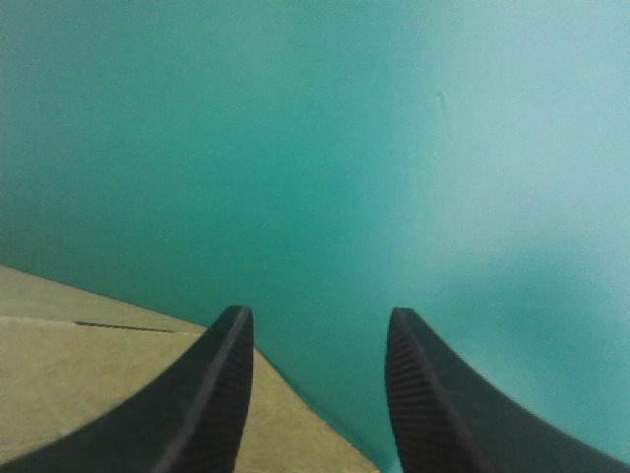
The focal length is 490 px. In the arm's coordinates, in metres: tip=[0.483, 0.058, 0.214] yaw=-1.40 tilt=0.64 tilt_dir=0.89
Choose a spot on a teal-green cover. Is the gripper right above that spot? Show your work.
Teal-green cover: pixel (325, 165)
Spot straight below the gripper: (431, 306)
Error right in the picture ≈ -0.059 m
Error up in the picture ≈ 0.075 m
Picture right, in the arm's axes = (cos(yaw), sin(yaw)) = (cos(-1.40), sin(-1.40)) = (0.170, -0.985)
Picture up, in the arm's axes = (-sin(yaw), cos(yaw)) = (0.985, 0.170)
Move = error right × picture right + error up × picture up = -0.059 × (0.170, -0.985) + 0.075 × (0.985, 0.170) = (0.064, 0.071) m
Target = tip + move = (0.483, 0.058) + (0.064, 0.071) = (0.547, 0.129) m
Length of the move = √(0.064² + 0.071²) = 0.096 m
Lined up (within 0.02 m)? 0.096 ≥ 0.02, so no
